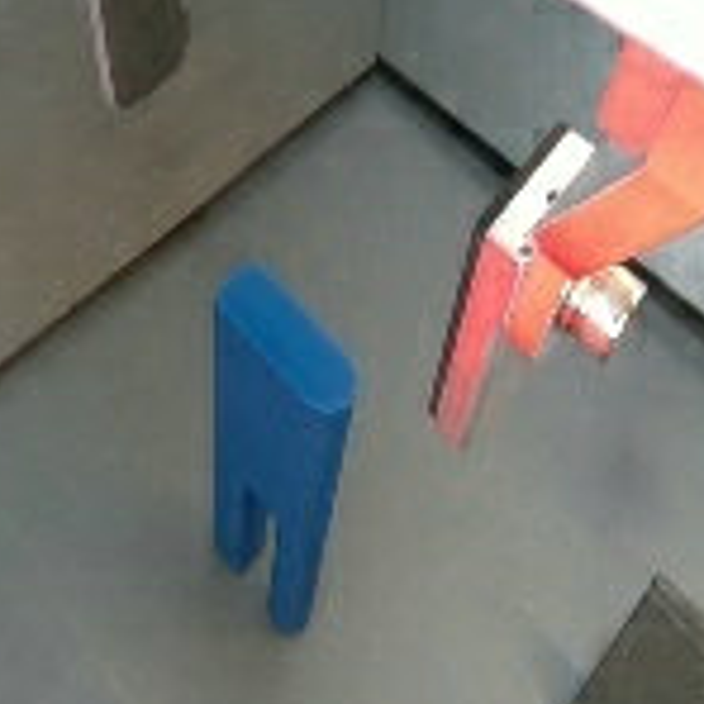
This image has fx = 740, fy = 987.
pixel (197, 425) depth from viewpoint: 0.28 meters.
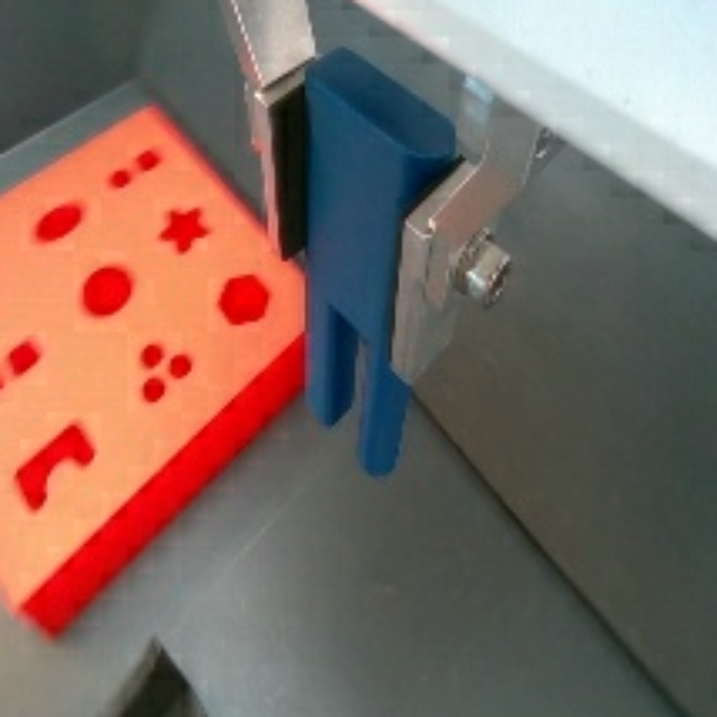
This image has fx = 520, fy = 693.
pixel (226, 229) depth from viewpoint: 0.39 meters.
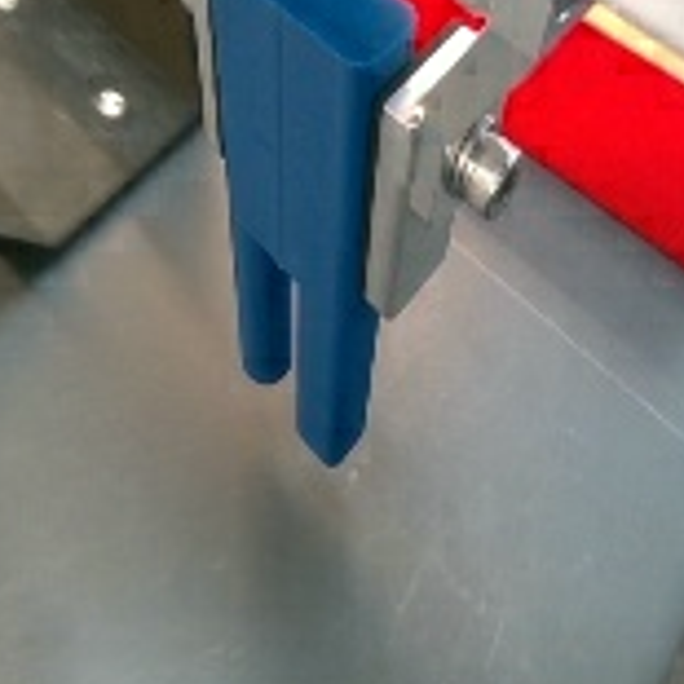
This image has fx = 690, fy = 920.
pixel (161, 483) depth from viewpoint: 0.20 meters.
